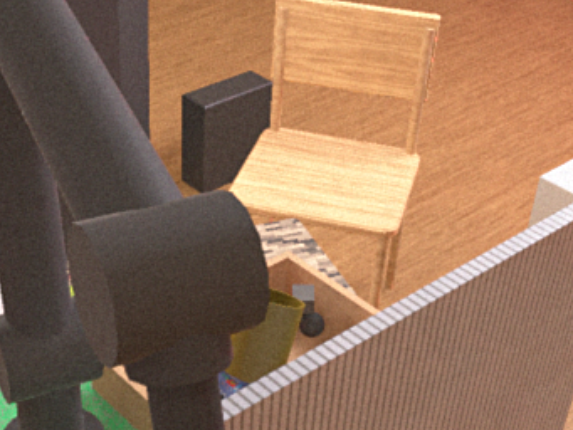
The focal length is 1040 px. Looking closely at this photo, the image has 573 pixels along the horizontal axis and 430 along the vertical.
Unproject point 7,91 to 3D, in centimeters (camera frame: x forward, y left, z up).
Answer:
(107.7, 29.2, 13.0)

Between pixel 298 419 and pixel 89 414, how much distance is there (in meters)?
0.511

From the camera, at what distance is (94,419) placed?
1.368 metres

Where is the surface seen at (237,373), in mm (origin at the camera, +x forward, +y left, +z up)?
(1376, 64, -211)

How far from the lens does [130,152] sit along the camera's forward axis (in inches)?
31.26

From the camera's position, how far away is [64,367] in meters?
1.208

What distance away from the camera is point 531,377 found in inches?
51.04

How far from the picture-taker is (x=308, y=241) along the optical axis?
181.0cm

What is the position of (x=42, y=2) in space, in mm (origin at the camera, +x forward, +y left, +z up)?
(923, 217, 190)

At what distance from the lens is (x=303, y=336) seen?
1.589m

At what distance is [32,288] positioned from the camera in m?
1.169

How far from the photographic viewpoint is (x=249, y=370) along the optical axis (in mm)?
1371

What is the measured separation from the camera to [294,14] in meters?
2.750

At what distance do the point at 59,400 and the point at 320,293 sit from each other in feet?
1.638
